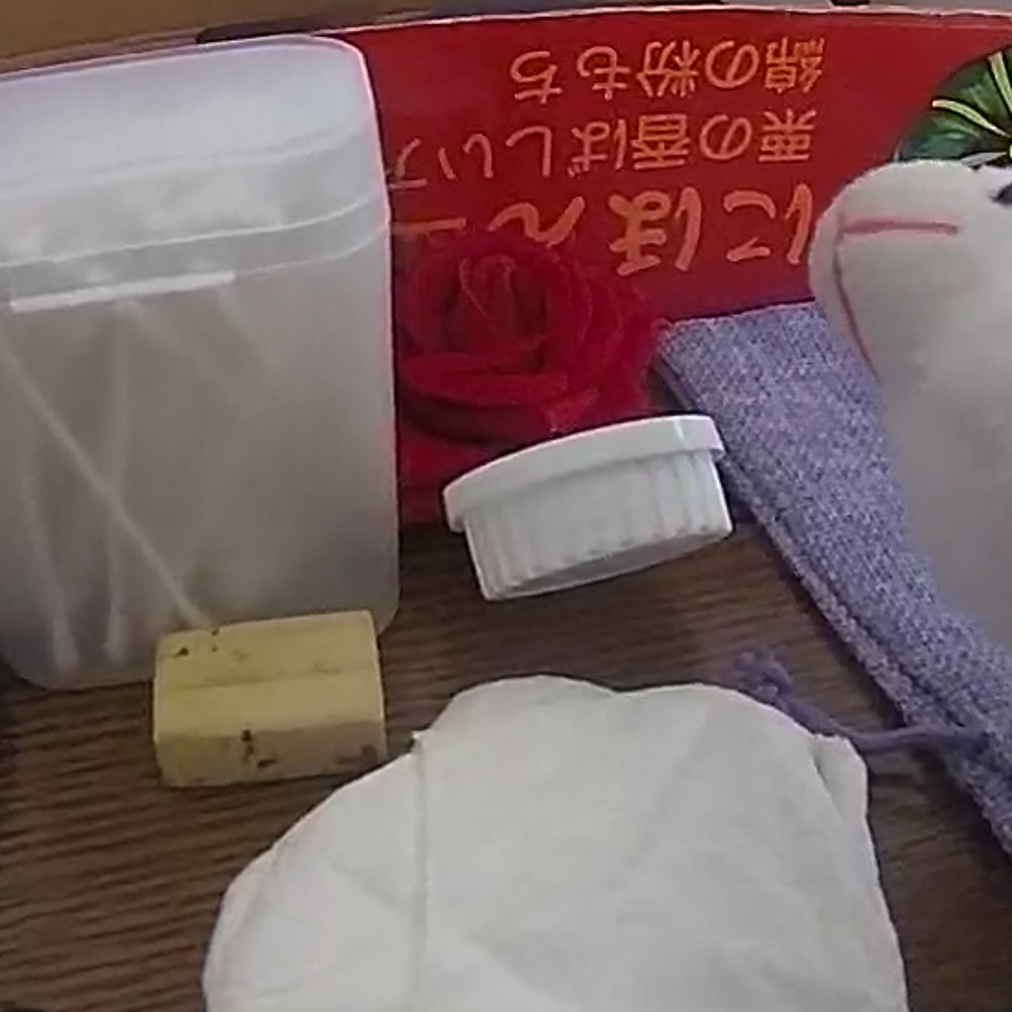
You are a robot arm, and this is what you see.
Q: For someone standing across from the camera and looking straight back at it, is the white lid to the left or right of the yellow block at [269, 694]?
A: left
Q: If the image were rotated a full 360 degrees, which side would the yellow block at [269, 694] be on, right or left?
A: left
